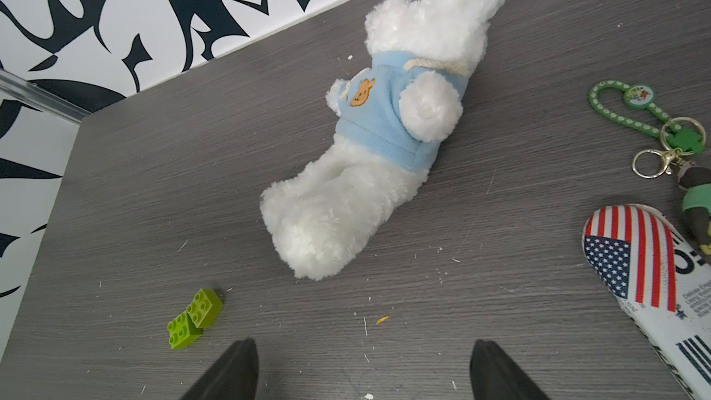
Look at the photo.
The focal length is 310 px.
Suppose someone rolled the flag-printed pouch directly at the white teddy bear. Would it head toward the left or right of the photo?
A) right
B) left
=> B
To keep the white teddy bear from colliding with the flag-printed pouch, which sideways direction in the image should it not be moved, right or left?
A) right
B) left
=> A
